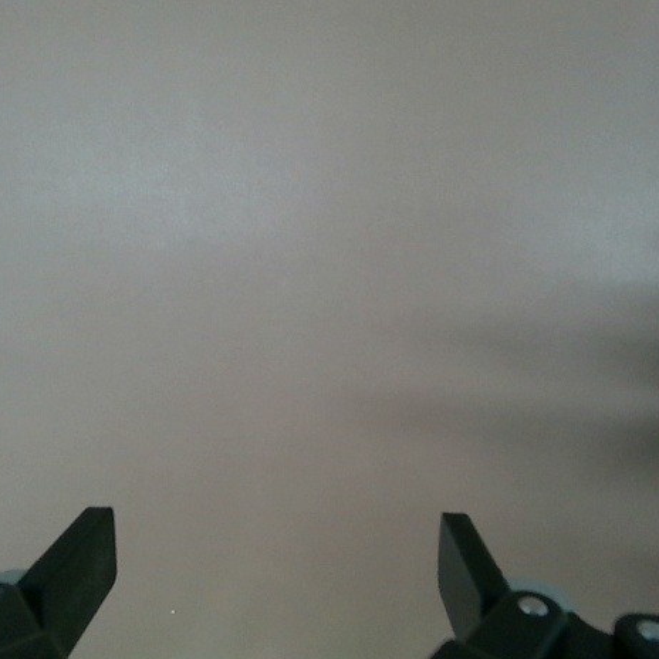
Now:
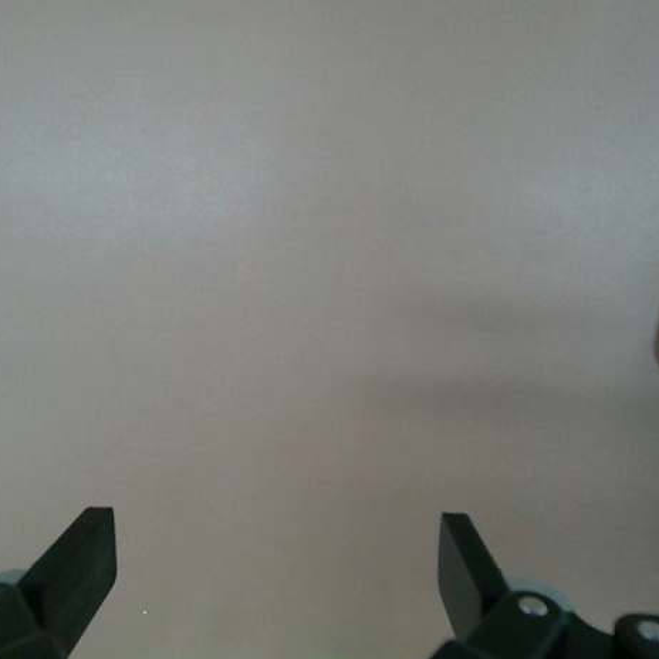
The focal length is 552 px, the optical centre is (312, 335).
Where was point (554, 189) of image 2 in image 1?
[590, 218]
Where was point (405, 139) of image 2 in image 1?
[448, 166]
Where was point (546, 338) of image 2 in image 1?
[576, 362]
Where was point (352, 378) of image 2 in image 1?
[386, 392]
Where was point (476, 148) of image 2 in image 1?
[516, 176]
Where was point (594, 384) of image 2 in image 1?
[622, 409]
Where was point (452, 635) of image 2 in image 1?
on the gripper
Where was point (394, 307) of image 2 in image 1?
[430, 325]
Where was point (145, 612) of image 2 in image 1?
[173, 612]
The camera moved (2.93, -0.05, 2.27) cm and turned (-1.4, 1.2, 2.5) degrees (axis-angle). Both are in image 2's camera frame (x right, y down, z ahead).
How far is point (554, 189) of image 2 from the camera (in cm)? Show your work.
Same point in image 1: (590, 218)
Lens distortion: small
Without the rotation = (590, 218) rotated by (1.4, -1.2, -2.5) degrees = (572, 193)
Shift in x = 572 - 554 = 18 px
Pixels from centre = 572 - 312 = 260 px
Depth = (focal length * move right - pixels from centre * move ahead) / shift = (552 * 2.93 - 260 * 2.27) / 18 = (1617.36 - 590.2) / 18 = 1027.16 / 18 = 57.1 cm
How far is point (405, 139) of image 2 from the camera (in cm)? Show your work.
Same point in image 1: (448, 166)
Lens distortion: small
Without the rotation = (448, 166) rotated by (1.4, -1.2, -2.5) degrees = (429, 146)
Shift in x = 429 - 405 = 24 px
Pixels from centre = 429 - 312 = 117 px
Depth = (focal length * move right - pixels from centre * move ahead) / shift = (552 * 2.93 - 117 * 2.27) / 24 = (1617.36 - 265.59) / 24 = 1351.77 / 24 = 56.3 cm
